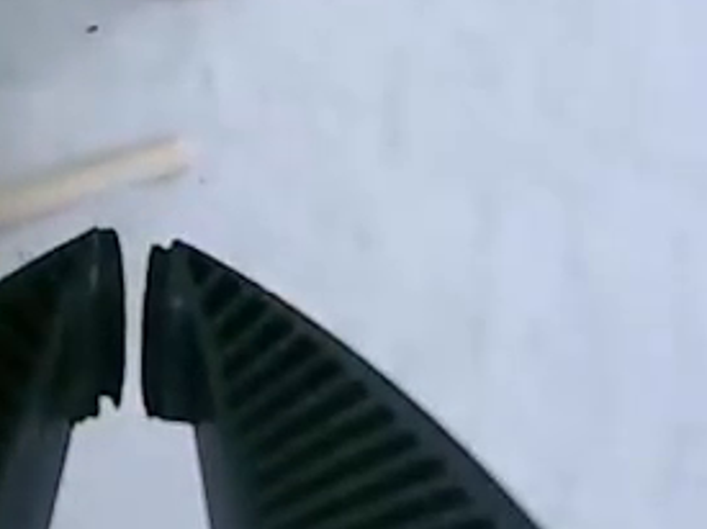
camera range to the spot at pixel 263,47:
208 mm
the spot at pixel 515,432 to the spot at pixel 692,273 dist:
42 mm
the spot at pixel 422,319 camera range:
203 mm
real distance the spot at pixel 134,34 to the spot at pixel 422,319:
72 mm
the spot at pixel 515,432 camera distance:
202 mm
the spot at pixel 134,34 camera range:
205 mm
the spot at pixel 628,281 depth (from camera):
209 mm
distance camera to the spot at pixel 692,273:
211 mm
